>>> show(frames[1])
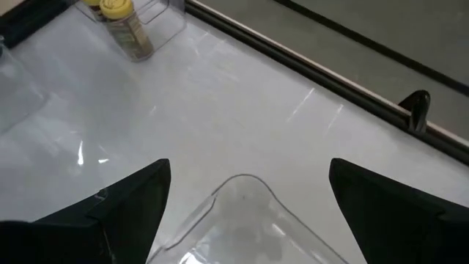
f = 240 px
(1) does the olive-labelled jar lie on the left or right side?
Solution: Left
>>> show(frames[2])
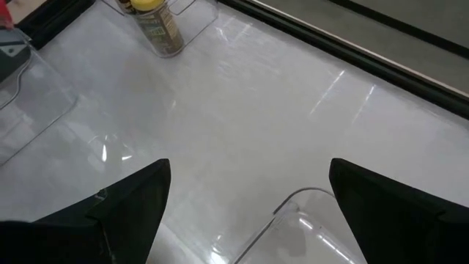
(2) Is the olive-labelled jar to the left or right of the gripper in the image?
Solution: Left
